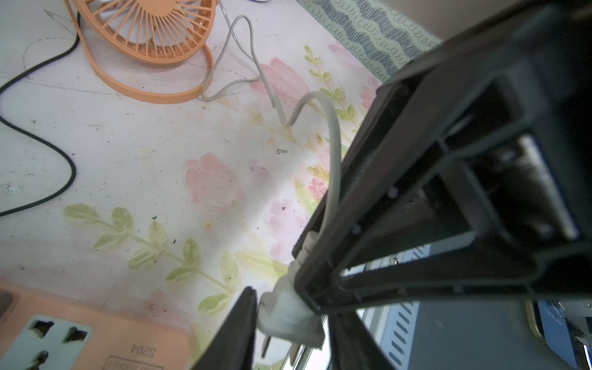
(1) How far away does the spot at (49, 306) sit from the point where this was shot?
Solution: 5.1 inches
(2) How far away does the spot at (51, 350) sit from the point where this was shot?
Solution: 4.9 inches
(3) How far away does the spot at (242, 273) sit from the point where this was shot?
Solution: 8.3 inches
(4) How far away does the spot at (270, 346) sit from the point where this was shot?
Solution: 7.7 inches
